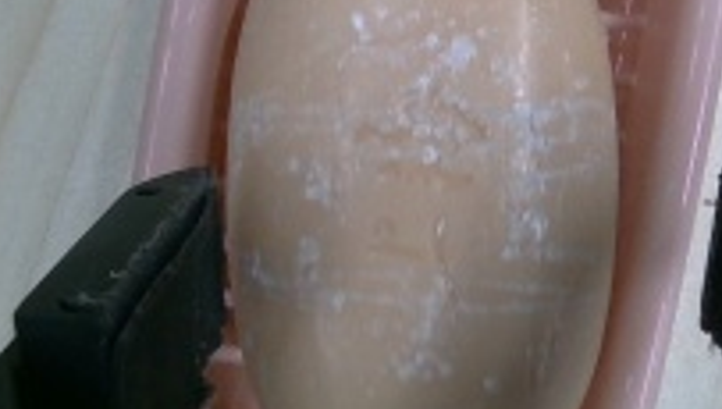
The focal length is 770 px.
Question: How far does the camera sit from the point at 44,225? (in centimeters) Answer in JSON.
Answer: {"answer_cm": 15.5}

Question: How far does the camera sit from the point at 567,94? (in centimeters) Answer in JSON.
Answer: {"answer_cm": 10.3}

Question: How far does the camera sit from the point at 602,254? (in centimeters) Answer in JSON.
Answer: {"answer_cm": 11.0}

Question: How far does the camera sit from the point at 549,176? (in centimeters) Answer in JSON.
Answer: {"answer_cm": 10.4}

